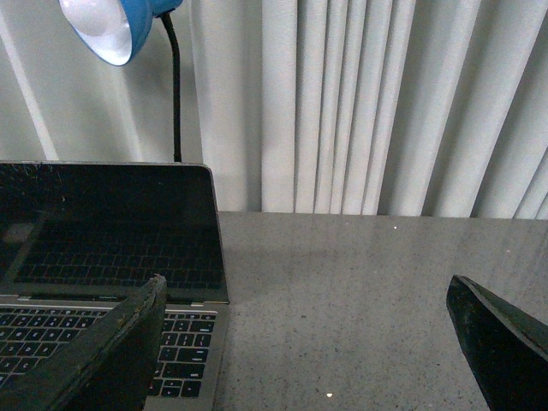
camera range to the spot at <78, 374>: 0.06 meters
the spot at <474, 56> observed depth: 0.50 meters
camera-to-spot at <527, 359> distance: 0.07 meters
spatial distance the spot at <364, 374> to the spot at <78, 374>: 0.35 meters
the spot at <431, 243> camera distance: 0.55 meters
the spot at <287, 360> z distance from camera: 0.36 meters
Distance (the spot at <527, 359>, the spot at <126, 276>): 0.41 meters
the spot at <431, 243>–the spot at <287, 360> distance: 0.32 meters
